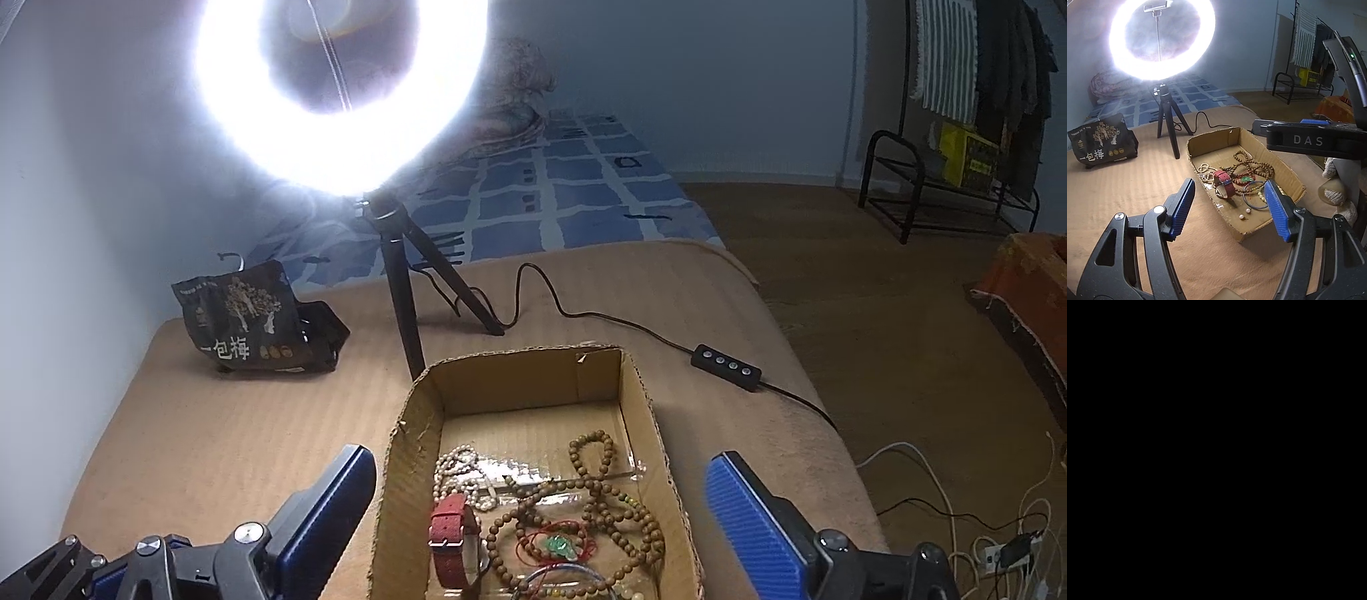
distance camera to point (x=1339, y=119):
1074 millimeters.
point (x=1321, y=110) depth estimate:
1264 millimeters.
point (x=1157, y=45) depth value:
245 millimeters.
